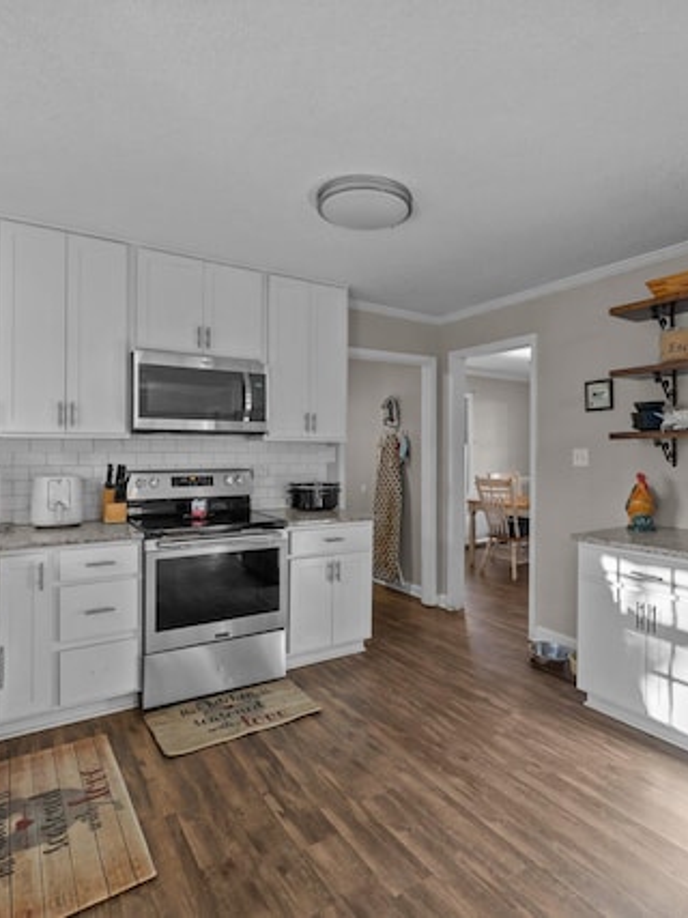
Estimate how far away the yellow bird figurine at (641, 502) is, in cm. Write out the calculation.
Endpoints: (642, 472), (637, 531)
Real size ≈ 31.7 cm
Apparent size = √((642 − 637)² + (531 − 472)²) = 59 px
Focal length ≈ 570 px
Distance from the camera = focal length × real size ÷ apparent size = 570 × 31.7 ÷ 59 = 306.3 cm
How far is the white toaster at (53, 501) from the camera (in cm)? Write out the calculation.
Endpoints: (29, 503), (82, 503)
Real size ≈ 26.9 cm
Apparent size = 82 − 29 = 53 px
Distance from the camera = focal length × real size ÷ apparent size = 570 × 26.9 ÷ 53 = 289.3 cm
